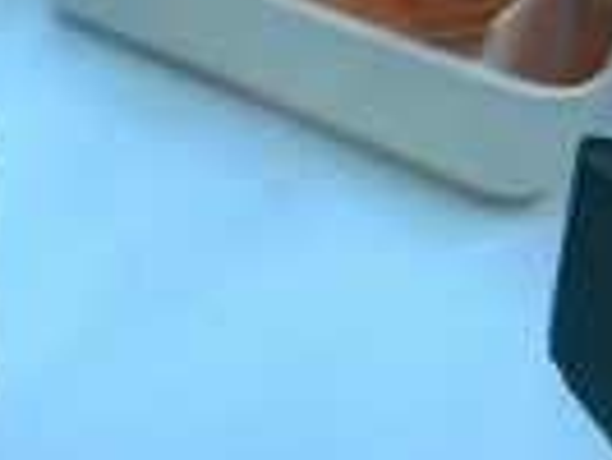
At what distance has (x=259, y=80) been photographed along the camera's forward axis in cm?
35.4

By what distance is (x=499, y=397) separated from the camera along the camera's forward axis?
11.07 inches

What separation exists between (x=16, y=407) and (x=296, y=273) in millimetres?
94

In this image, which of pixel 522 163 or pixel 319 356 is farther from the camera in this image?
pixel 522 163

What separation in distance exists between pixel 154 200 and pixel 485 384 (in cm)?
11.9

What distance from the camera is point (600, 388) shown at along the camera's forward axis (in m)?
0.10

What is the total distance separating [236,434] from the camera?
0.26 m

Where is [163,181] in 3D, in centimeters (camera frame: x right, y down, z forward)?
(-4.8, -1.6, 32.9)

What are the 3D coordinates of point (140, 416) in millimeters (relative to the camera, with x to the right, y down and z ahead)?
(-44, 50, 261)

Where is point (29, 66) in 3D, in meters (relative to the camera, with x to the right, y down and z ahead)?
(-0.104, -0.062, 0.370)

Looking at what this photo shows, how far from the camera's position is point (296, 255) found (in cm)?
31.2

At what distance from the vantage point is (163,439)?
10.14 inches

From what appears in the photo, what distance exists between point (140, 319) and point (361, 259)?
7.2 centimetres

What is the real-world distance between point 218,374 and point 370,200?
0.295ft

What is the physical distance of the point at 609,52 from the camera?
310 mm

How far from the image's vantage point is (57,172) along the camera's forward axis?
0.33m

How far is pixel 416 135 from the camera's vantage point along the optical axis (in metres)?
0.33

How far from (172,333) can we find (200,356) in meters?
0.01
